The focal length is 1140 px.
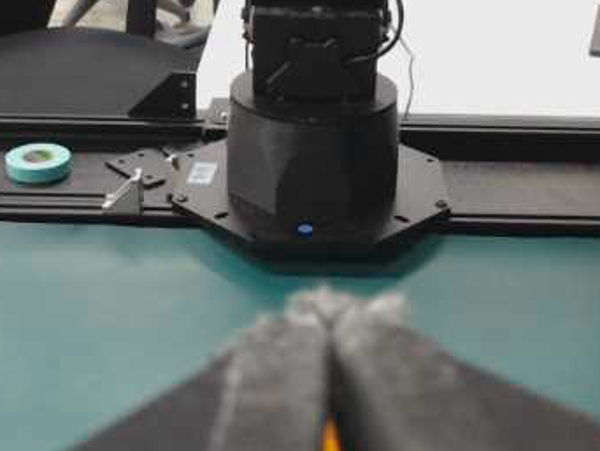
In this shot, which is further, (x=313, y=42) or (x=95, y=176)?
(x=95, y=176)

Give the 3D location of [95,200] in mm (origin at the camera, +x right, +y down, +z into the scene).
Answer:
(-146, -18, 816)

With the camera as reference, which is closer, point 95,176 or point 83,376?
point 83,376

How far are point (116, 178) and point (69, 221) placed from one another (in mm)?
78

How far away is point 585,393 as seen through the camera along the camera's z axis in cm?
61.8

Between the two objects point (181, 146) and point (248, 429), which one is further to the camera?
point (181, 146)

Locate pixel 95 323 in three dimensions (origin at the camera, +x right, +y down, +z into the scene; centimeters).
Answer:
(-12.1, 5.8, 67.2)

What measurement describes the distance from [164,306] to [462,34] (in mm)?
584

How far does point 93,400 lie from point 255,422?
52.1 centimetres

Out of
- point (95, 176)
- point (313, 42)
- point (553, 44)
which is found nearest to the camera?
point (313, 42)

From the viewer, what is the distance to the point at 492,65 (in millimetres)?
1079

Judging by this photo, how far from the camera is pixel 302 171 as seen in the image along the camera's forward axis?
0.740 meters

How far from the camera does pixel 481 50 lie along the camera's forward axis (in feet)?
3.674

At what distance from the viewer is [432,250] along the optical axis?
0.759m

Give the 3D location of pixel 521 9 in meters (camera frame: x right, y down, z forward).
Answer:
(0.237, -0.230, 1.240)

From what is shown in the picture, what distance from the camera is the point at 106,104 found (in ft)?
5.067

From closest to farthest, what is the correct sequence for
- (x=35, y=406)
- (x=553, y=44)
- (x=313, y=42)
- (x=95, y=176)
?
(x=35, y=406) → (x=313, y=42) → (x=95, y=176) → (x=553, y=44)

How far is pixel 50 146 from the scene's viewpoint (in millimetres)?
893

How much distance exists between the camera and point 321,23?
72.1 cm

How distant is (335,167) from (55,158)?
0.248 meters

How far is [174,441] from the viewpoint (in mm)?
102

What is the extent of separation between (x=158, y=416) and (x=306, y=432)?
19 mm

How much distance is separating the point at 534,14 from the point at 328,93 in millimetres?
540
